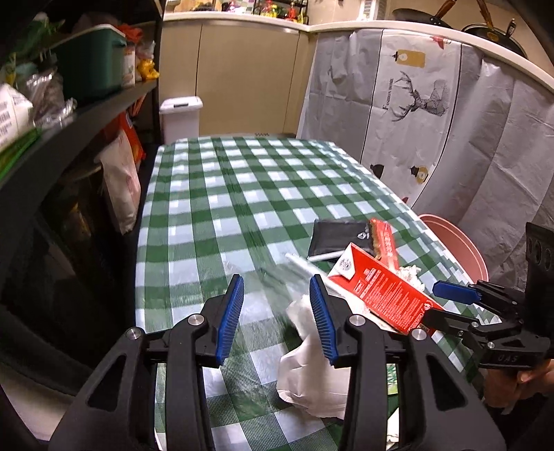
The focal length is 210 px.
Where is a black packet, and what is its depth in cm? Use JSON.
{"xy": [331, 235], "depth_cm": 26.7}
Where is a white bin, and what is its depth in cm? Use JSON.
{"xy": [179, 113], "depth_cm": 74.5}
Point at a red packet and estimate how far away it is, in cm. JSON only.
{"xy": [391, 298], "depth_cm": 15.7}
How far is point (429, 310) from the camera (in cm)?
13.6
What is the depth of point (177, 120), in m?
0.763
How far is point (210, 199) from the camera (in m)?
0.306
